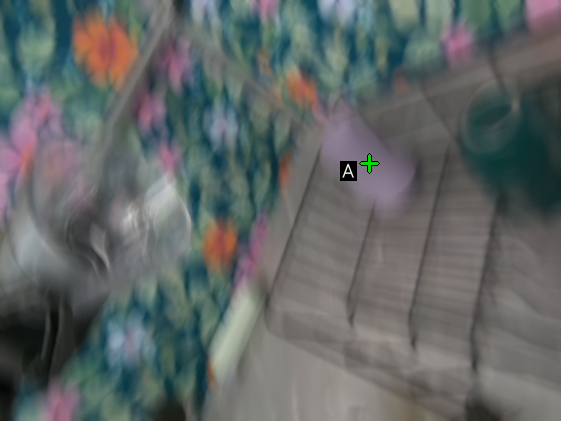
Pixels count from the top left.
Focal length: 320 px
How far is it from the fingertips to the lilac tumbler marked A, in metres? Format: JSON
{"result_m": 0.359}
